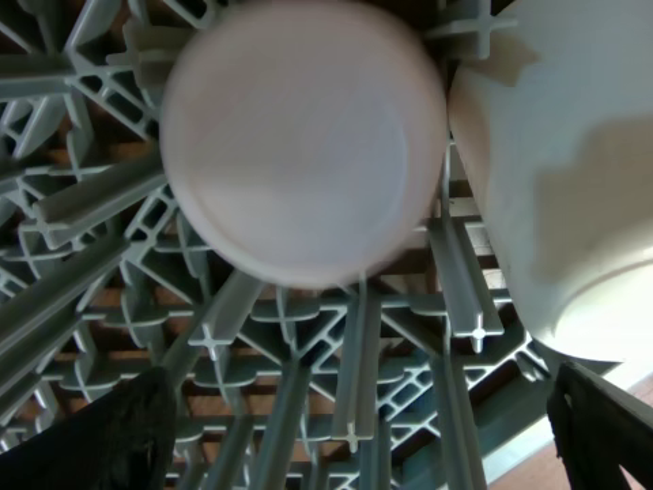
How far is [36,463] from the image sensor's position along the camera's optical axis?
6.6 centimetres

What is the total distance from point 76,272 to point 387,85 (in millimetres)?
145

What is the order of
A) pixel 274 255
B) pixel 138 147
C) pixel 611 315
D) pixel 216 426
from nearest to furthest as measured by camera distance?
pixel 611 315
pixel 274 255
pixel 138 147
pixel 216 426

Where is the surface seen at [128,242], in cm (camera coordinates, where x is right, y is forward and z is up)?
(-8.9, 20.5, 0.1)

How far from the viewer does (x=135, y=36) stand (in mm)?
102

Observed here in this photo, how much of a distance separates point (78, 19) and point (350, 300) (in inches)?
6.10

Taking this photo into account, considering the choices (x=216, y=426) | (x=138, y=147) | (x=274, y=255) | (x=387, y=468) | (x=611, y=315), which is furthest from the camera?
(x=216, y=426)

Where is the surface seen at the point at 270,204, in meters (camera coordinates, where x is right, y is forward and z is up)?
(-0.014, 0.110, 0.010)

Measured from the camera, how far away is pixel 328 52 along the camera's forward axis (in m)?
0.10

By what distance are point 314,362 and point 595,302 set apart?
15.5 centimetres

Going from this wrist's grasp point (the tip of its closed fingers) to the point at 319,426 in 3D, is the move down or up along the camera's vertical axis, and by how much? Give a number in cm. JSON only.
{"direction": "down", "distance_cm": 6.5}

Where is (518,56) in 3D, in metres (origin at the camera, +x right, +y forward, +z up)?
(0.050, 0.110, 0.049)

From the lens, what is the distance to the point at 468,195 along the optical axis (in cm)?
17.9

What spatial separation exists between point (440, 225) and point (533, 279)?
83mm

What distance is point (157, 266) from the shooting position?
21.3 centimetres

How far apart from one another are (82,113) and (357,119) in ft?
0.46

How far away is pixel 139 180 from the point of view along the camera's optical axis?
0.15 m

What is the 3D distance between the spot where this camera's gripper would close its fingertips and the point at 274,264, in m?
0.04

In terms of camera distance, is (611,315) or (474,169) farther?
(474,169)

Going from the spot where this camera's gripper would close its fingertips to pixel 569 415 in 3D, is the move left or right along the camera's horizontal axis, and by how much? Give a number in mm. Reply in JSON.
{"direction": "right", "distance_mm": 49}

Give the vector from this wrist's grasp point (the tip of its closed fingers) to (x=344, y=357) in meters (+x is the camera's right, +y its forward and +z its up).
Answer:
(0.001, 0.078, -0.009)

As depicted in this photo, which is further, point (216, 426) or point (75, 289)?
point (216, 426)

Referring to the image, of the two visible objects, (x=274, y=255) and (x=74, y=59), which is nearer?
(x=274, y=255)

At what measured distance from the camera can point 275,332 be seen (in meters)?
0.22

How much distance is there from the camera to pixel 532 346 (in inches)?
7.97

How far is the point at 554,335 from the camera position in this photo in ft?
0.32

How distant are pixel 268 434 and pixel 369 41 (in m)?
0.17
